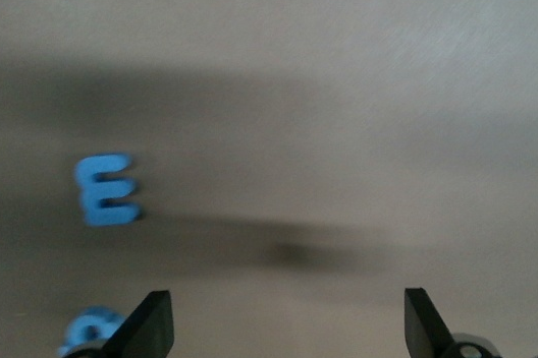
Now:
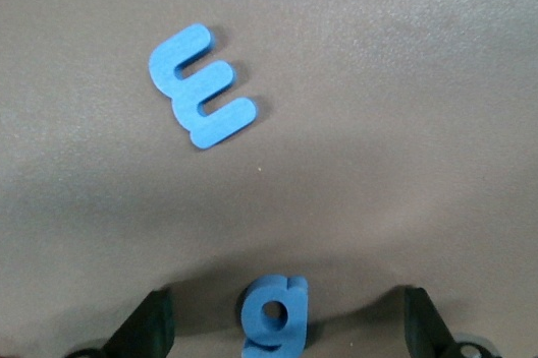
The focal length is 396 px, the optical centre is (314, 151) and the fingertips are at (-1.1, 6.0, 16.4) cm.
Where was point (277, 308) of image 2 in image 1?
[92, 332]
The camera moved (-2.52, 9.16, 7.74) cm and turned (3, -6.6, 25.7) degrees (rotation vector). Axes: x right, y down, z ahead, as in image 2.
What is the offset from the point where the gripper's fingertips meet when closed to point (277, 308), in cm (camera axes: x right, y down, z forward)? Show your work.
In image 1: (92, 332)
Lens distortion: small
Without the rotation = (92, 332) rotated by (-3, 6.6, -25.7) degrees = (243, 417)
Shift in y = 417 - 308 = 109 px
Pixels from centre = 417 - 151 = 266 px
Depth = (focal length × move down - pixels from centre × move ahead) / shift = (396 × 9.16 - 266 × 7.74) / 109 = (3627.36 - 2058.84) / 109 = 1568.52 / 109 = 14.4 cm
Right of the camera = (x - centre x) × depth / focal length = (277 - 314) × 14.4 / 396 = -1.3 cm
Down from the camera = (y - centre y) × depth / focal length = (308 - 151) × 14.4 / 396 = 5.7 cm
From the fingertips = (right, down, depth) - fingertips = (-1.3, 5.7, 14.4) - (-1.1, 6.0, 16.4) = (-0.2, -0.3, -2.0) cm
If I closed now, would that point be between the fingertips? yes
